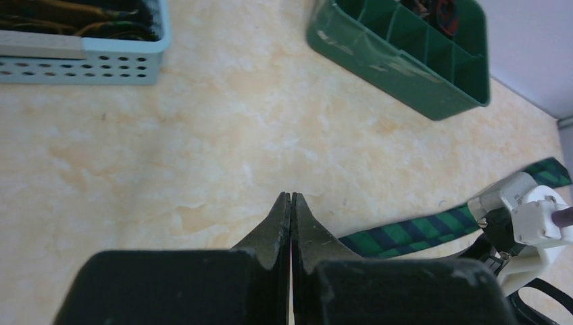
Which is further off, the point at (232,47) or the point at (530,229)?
The point at (232,47).
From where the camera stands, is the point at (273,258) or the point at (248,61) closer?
The point at (273,258).
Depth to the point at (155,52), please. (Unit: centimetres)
24.2cm.
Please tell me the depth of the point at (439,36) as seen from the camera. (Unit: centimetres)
47.0cm.
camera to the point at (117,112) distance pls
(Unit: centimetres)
29.3cm.
